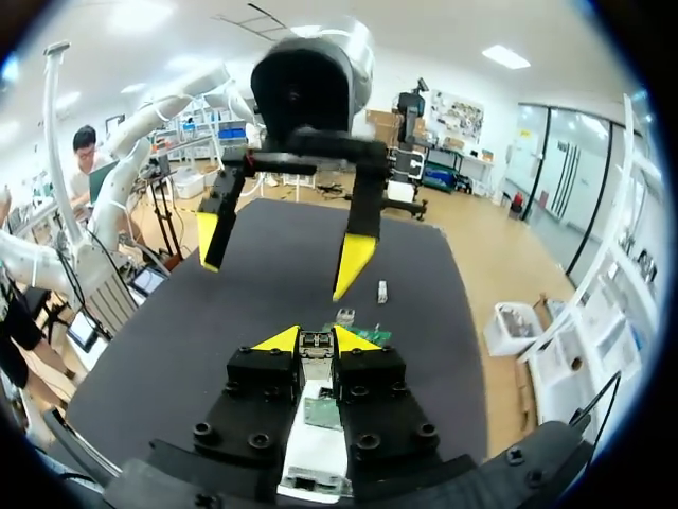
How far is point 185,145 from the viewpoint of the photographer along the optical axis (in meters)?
2.415

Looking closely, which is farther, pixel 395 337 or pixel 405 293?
pixel 405 293

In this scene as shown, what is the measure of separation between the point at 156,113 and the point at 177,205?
98.45 inches

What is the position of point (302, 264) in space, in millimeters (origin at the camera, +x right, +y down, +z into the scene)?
(-49, 39, 503)

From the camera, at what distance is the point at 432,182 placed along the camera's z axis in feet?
11.259

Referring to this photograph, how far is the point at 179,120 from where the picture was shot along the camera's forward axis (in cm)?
314.4

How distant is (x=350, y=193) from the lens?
2978 mm

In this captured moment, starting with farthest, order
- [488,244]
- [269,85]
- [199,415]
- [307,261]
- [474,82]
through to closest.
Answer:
1. [474,82]
2. [488,244]
3. [307,261]
4. [199,415]
5. [269,85]

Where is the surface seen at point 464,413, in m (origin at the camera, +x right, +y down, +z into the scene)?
(0.218, 0.257, 0.223)

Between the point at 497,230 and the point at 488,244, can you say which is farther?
the point at 497,230

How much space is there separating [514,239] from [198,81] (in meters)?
3.539

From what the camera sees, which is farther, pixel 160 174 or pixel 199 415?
pixel 160 174

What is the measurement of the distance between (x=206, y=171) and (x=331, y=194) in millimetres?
2042

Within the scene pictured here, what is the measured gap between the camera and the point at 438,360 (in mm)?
313

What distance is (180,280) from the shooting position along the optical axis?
0.421 meters

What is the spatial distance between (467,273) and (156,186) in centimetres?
398.0

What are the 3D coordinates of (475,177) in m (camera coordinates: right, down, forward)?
(3.063, -1.417, 3.645)

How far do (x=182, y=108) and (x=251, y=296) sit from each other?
60.5cm

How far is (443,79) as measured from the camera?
283.4cm

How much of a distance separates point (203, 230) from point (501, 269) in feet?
8.130

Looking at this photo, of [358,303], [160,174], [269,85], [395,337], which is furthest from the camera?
[160,174]

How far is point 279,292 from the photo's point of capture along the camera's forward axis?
1.408 ft

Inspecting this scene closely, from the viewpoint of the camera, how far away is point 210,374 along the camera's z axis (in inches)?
10.55
